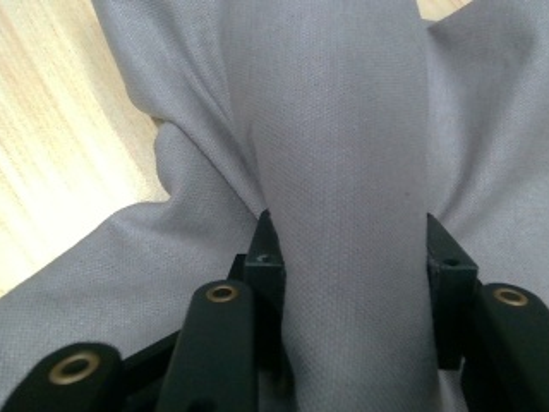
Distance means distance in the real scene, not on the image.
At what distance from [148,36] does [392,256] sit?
0.09 metres

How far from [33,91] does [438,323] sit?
0.481 ft

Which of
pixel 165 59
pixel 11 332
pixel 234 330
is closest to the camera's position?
pixel 234 330

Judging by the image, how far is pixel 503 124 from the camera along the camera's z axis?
0.12 meters

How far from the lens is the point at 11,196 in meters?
0.12

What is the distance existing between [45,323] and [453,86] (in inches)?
5.66

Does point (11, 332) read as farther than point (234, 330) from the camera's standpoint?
Yes

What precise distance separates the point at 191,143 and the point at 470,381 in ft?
0.28

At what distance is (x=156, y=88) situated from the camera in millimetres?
104

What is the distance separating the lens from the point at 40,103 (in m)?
0.13

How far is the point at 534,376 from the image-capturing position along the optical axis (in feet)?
0.16

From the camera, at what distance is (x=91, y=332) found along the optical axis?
0.09 meters

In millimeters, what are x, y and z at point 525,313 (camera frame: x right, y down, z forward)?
(44, 19, 61)

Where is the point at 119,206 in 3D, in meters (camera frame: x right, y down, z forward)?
(-0.043, 0.000, 0.108)

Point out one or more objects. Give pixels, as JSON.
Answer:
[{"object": "cloth", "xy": [338, 129]}]

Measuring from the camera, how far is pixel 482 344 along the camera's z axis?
0.203 feet

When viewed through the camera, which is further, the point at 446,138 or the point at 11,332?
the point at 446,138

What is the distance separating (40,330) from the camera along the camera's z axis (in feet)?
0.28
